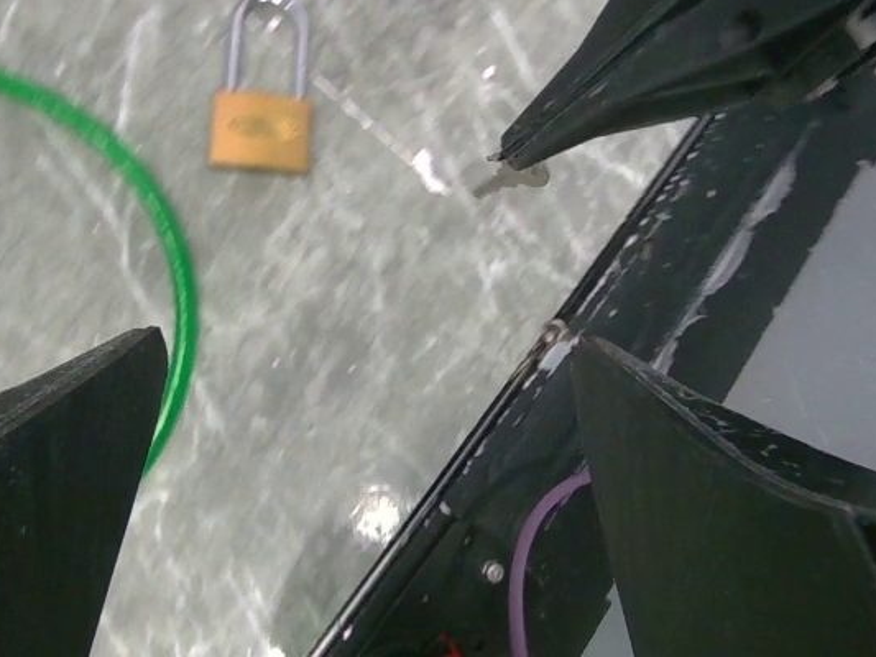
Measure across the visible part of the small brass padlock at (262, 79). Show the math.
Actual size ≈ 4.8 cm
Edges: (226, 76), (306, 84)
Size in the image = √((306 - 226)² + (84 - 76)²) = 80 px
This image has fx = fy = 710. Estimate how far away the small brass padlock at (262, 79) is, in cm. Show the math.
Distance from the camera = focal length · actual size / size in the image = 710 · 4.8 / 80 = 42.6 cm
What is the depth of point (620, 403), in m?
0.12
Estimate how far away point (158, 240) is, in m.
0.41
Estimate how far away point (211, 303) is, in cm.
40.7
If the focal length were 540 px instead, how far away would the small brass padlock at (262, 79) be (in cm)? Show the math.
Distance from the camera = focal length · actual size / size in the image = 540 · 4.8 / 80 = 32.4 cm
